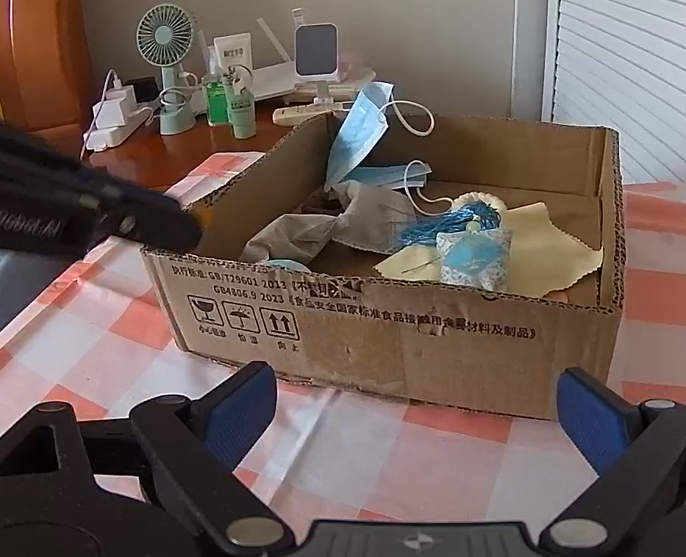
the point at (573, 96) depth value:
32.5 inches
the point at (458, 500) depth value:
9.1 inches
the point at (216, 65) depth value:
30.6 inches
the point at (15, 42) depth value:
29.4 inches
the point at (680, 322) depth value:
11.6 inches
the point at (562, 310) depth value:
8.3 inches
